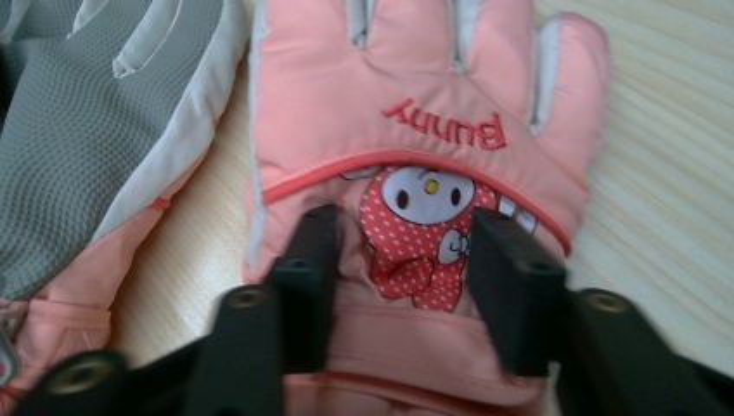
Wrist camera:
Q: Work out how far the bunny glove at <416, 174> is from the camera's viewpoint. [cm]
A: approx. 9.5cm
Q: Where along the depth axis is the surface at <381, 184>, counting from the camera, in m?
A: approx. 0.094m
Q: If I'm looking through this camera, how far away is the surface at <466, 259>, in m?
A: approx. 0.096m
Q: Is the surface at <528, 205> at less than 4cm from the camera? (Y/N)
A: N
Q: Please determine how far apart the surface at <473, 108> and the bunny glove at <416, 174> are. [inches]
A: approx. 0.9in
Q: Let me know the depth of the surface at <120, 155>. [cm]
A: approx. 12.0cm
